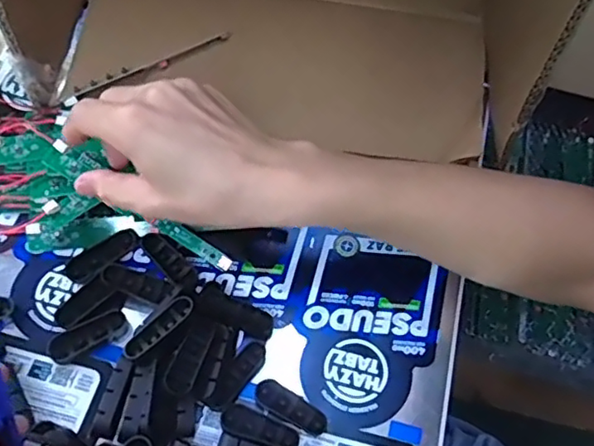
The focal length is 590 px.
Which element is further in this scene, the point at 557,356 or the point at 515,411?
the point at 515,411

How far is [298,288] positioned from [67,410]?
0.16 m

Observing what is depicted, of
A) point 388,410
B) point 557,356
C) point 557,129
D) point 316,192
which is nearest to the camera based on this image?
point 316,192

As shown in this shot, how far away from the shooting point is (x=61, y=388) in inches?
14.29

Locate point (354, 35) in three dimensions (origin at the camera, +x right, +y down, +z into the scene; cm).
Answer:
(5.2, -16.9, 53.1)

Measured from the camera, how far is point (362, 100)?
1.745ft

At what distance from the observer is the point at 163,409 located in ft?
1.12

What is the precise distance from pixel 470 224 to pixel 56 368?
0.26 metres

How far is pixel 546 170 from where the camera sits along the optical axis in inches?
31.81

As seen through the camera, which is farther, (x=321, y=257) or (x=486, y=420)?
(x=486, y=420)

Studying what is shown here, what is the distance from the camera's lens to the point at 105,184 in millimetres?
360

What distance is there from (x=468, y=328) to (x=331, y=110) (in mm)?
321

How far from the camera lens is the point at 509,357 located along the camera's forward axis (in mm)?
682

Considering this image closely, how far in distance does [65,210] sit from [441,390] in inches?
10.60

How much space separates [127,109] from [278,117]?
242 mm

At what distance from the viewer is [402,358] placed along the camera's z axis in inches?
15.05

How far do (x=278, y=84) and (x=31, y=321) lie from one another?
0.29m

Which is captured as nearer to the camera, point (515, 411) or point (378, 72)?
point (378, 72)

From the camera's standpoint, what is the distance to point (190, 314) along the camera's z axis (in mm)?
367

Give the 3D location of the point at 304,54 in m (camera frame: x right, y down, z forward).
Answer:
(0.007, -0.153, 0.536)

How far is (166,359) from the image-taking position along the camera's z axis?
359 mm

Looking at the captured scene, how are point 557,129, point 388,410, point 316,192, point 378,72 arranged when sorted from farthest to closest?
point 557,129, point 378,72, point 388,410, point 316,192

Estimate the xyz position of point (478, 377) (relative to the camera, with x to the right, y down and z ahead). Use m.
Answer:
(0.251, 0.214, 0.807)
